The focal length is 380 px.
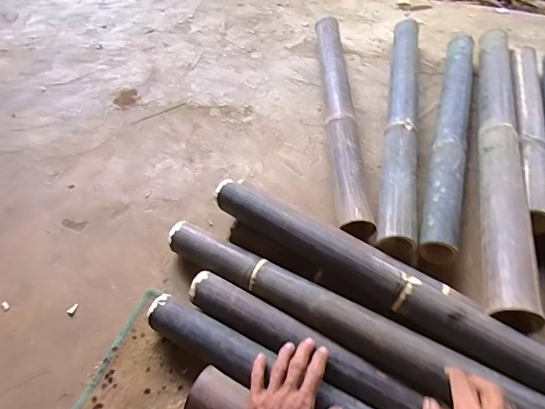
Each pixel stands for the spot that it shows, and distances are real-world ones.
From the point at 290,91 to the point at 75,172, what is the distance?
0.578m

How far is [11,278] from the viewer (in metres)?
0.712

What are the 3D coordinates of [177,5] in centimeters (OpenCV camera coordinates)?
(-33.0, -69.0, 133.0)

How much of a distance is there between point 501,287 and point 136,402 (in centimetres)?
58.6

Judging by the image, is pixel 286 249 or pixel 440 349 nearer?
pixel 440 349

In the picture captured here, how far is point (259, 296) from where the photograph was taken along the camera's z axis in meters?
0.644

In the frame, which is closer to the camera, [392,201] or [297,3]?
[392,201]

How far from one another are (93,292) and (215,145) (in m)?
0.421

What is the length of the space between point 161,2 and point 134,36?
0.746 feet

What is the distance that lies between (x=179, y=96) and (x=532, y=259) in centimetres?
87.6

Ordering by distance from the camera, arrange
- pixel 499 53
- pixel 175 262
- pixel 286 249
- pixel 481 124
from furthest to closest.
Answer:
pixel 499 53 → pixel 481 124 → pixel 175 262 → pixel 286 249

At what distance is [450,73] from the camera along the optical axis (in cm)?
94.5

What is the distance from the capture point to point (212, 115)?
3.222 ft

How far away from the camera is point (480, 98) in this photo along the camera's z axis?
916 mm

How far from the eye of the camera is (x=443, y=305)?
556mm

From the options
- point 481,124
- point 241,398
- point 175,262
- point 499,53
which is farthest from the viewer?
point 499,53

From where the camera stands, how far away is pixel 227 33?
1225 mm

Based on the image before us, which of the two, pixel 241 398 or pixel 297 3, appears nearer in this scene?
pixel 241 398

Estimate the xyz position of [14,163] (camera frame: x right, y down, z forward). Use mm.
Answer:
(-589, -95, 874)

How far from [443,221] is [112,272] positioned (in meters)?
0.623

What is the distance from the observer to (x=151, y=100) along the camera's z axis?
1.022 metres

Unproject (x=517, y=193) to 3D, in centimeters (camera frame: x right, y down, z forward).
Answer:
(43.0, -1.9, 67.2)

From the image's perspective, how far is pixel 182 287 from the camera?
0.714 meters
